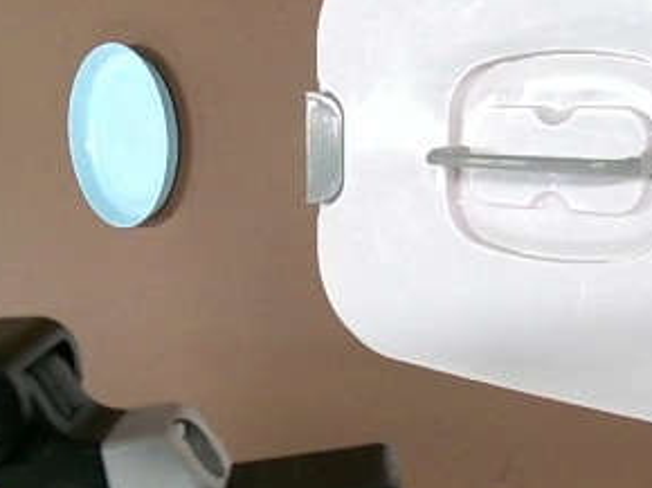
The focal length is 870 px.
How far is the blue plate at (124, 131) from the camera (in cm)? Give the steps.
Actual size ≈ 18.3 cm
Opposite edges: (123, 46), (123, 226)
Apparent size = 226 - 46 = 180 px
Distance from the camera = focal length · actual size / apparent size = 870 · 18.3 / 180 = 88.5 cm
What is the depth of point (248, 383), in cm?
85.2
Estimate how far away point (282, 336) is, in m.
0.81
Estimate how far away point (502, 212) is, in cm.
44.3
